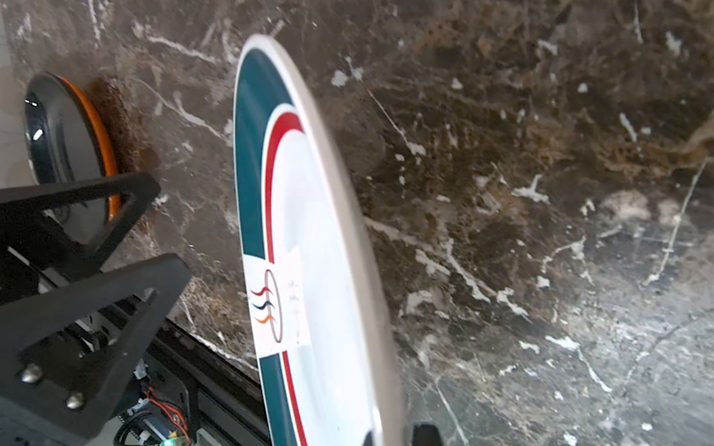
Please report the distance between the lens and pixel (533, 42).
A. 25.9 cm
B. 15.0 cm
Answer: B
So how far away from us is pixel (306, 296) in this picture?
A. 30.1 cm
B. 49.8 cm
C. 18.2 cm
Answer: C
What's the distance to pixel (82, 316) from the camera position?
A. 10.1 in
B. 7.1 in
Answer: B
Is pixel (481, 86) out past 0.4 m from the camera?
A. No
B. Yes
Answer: A
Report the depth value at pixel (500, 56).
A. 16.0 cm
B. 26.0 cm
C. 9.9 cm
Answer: A
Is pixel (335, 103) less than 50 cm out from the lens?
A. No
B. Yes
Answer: B
